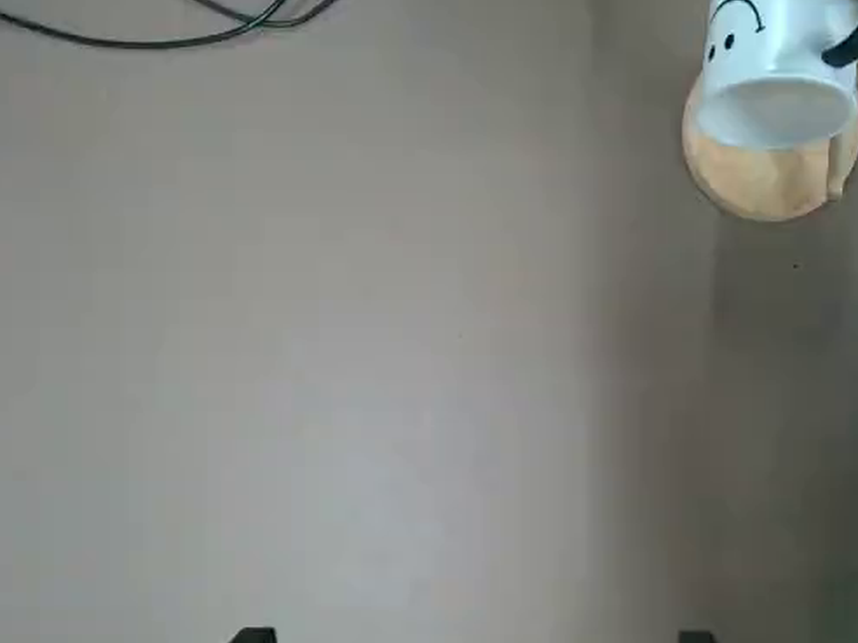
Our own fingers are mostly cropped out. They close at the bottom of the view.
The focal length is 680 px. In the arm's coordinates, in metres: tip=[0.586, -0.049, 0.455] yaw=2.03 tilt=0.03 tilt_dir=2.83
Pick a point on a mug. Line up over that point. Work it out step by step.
Mug: at (783, 53)
Where the gripper would land: (506, 423)
Error right in the image ≈ 0.156 m
Error up in the image ≈ 0.228 m
Image right, in the arm's axes = (cos(yaw), sin(yaw)) = (cos(2.03), sin(2.03)) = (-0.443, 0.896)
Image up, in the arm's axes = (-sin(yaw), cos(yaw)) = (-0.896, -0.443)
Move = error right * image right + error up * image up = 0.156 * (-0.443, 0.896) + 0.228 * (-0.896, -0.443) = (-0.273, 0.039) m
New position = tip + move = (0.586, -0.049) + (-0.273, 0.039) = (0.313, -0.010) m
Distance to move = sqrt((-0.273)^2 + 0.039^2) = 0.276 m
Lined up to begin with (within 0.02 m)? 0.276 >= 0.02, so no
